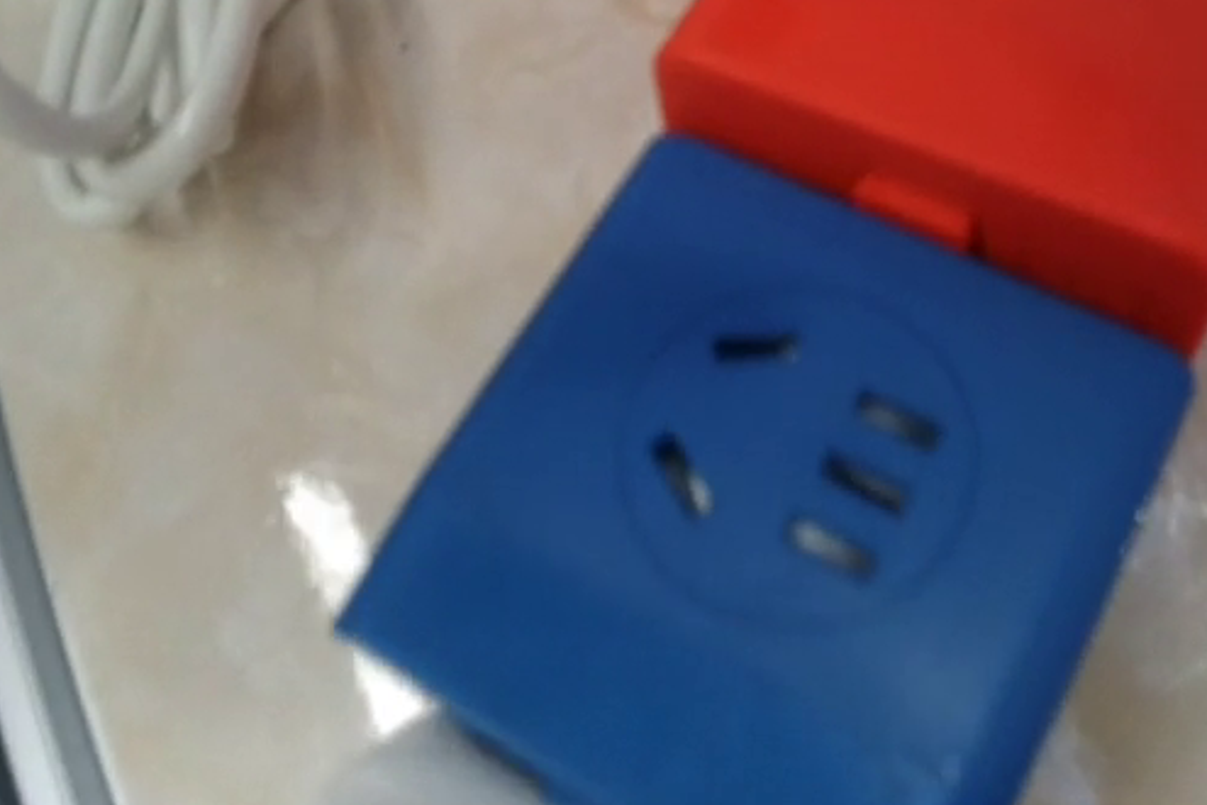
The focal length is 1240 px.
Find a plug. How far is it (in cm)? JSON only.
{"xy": [761, 547], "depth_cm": 10.2}
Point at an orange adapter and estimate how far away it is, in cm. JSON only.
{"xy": [1022, 15], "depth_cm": 11.6}
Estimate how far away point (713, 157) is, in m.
0.122
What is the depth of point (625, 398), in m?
0.110
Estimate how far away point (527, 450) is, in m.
0.108
